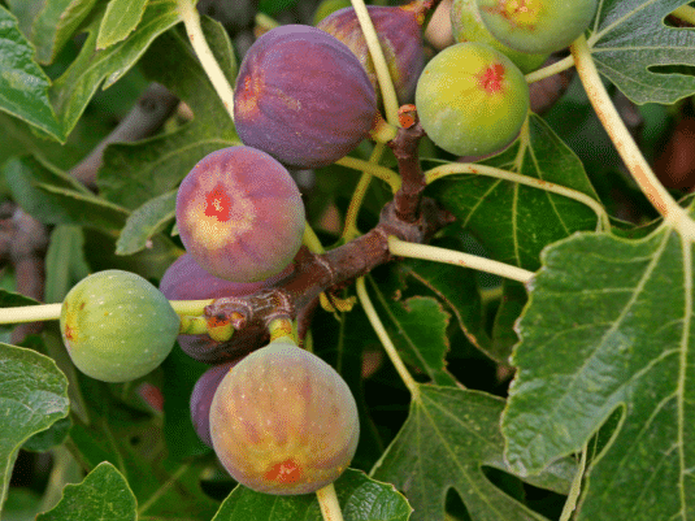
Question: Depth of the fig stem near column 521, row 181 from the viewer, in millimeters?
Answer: 399 mm

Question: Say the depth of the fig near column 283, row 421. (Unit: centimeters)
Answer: 31.5 cm

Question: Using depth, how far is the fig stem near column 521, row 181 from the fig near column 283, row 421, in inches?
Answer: 5.5 in

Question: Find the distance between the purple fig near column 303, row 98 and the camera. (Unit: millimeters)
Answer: 346 mm

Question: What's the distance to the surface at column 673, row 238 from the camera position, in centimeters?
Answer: 32.2 cm

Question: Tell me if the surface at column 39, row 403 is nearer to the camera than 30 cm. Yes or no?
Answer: no

